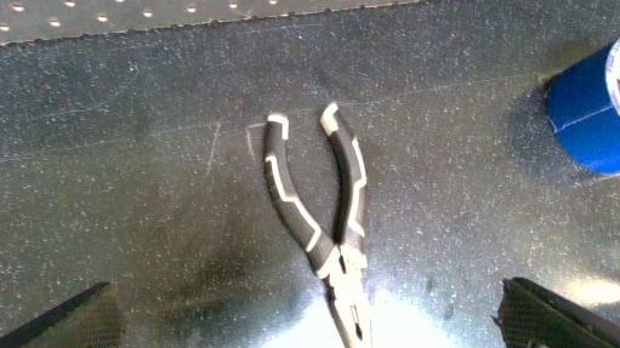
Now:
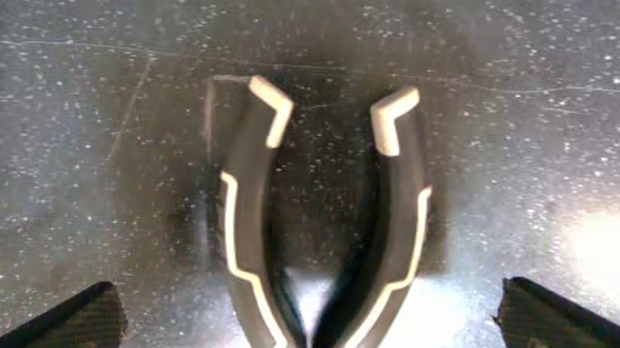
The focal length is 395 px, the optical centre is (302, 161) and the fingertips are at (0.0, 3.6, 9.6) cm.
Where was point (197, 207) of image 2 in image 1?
[255, 188]
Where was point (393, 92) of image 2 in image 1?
[326, 106]
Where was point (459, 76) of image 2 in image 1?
[351, 101]
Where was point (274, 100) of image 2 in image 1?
[280, 119]
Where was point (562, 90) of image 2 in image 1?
[395, 96]
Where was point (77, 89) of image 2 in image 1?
[186, 147]
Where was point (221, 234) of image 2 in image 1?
[273, 184]
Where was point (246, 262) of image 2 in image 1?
[289, 192]
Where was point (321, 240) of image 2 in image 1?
[319, 188]
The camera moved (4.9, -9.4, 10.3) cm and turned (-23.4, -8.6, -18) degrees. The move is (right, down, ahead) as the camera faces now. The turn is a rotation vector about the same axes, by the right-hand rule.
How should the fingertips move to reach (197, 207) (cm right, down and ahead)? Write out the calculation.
Same point in image 1: (255, 188)
Lens distortion: small
With the camera's turn undone = (255, 188) rotated by (23.4, 8.6, 18) degrees = (333, 17)
Shift in y = 17 − 207 = -190 px
Pixels from centre = 17 − 161 = -144 px
Depth = (focal length × move down − pixels from centre × move ahead) / shift = (395 × (-9.4) − (-144) × 10.3) / (-190) = (-3713 − (-1483.2)) / (-190) = -2229.8 / (-190) = 11.7 cm
Right of the camera = (x − centre x) × depth / focal length = (197 − 302) × 11.7 / 395 = -3.1 cm
Down from the camera = (y − centre y) × depth / focal length = (207 − 161) × 11.7 / 395 = 1.4 cm
Offset = (right, down, depth) − fingertips = (-3.1, 1.4, 11.7) − (0.0, 3.6, 9.6) = (-3.1, -2.2, 2.1) cm
Between the fingers? no
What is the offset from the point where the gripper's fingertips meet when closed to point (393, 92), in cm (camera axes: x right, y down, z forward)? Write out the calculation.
Same point in image 1: (326, 106)
Lens distortion: small
With the camera's turn undone = (326, 106) rotated by (23.4, 8.6, 18) degrees = (442, -57)
Shift in y = -57 − 92 = -149 px
Pixels from centre = -57 − 161 = -218 px
Depth = (focal length × move down − pixels from centre × move ahead) / shift = (395 × (-9.4) − (-218) × 10.3) / (-149) = (-3713 − (-2245.4)) / (-149) = -1467.6 / (-149) = 9.8 cm
Right of the camera = (x − centre x) × depth / focal length = (393 − 302) × 9.8 / 395 = 2.3 cm
Down from the camera = (y − centre y) × depth / focal length = (92 − 161) × 9.8 / 395 = -1.7 cm
Offset = (right, down, depth) − fingertips = (2.3, -1.7, 9.8) − (0.0, 3.6, 9.6) = (2.3, -5.3, 0.2) cm
Between the fingers? no
